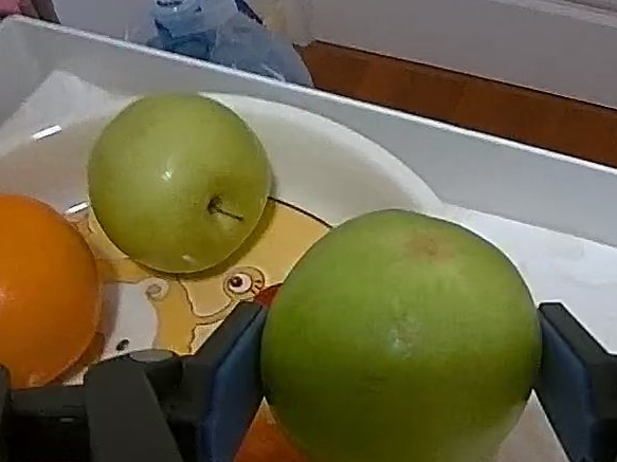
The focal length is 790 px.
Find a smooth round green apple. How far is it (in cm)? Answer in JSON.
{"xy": [398, 343], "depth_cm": 11.4}
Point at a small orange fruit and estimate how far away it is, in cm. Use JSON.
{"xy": [4, 285], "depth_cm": 19.3}
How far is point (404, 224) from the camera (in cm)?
13.0
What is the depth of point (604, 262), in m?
0.24
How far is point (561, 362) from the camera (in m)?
0.12
